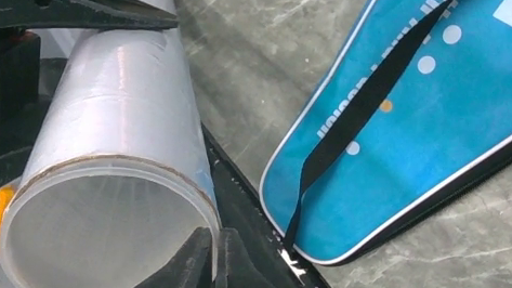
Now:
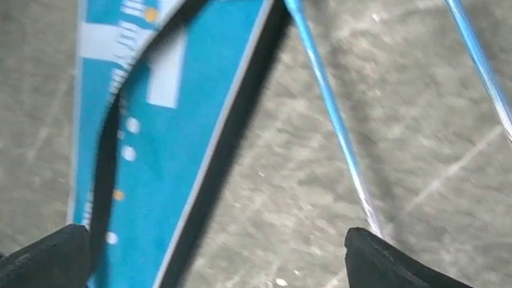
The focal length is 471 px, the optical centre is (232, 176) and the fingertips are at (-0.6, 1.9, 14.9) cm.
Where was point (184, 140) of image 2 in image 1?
out of view
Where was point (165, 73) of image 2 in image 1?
out of view
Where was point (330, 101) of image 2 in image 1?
out of view
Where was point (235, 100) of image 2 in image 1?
out of view
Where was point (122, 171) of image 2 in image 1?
[404, 81]
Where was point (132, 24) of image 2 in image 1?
out of view
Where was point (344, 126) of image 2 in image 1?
out of view
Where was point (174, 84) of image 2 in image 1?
out of view
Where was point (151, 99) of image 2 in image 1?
[498, 11]
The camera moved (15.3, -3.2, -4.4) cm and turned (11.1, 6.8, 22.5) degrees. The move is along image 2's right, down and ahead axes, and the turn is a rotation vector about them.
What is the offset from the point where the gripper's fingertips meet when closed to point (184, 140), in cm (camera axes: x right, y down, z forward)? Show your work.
In image 1: out of view, so can't triangulate
Estimated depth ≈ 35.6 cm
Right of the camera = (x - centre x) · depth / focal length = (184 - 232) · 35.6 / 471 = -3.6 cm
Down from the camera = (y - centre y) · depth / focal length = (140 - 176) · 35.6 / 471 = -2.7 cm
From the fingertips = (right, down, depth) - fingertips = (-3.6, -2.7, 35.6) - (-0.6, 1.9, 14.9) = (-3.0, -4.6, 20.7) cm
Between the fingers? no
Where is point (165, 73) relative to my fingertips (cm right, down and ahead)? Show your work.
In image 1: out of view, so can't triangulate
Estimated depth ≈ 35.8 cm
Right of the camera = (x - centre x) · depth / focal length = (165 - 232) · 35.8 / 471 = -5.1 cm
Down from the camera = (y - centre y) · depth / focal length = (73 - 176) · 35.8 / 471 = -7.8 cm
From the fingertips = (right, down, depth) - fingertips = (-5.1, -7.8, 35.8) - (-0.6, 1.9, 14.9) = (-4.5, -9.7, 20.9) cm
Between the fingers? no
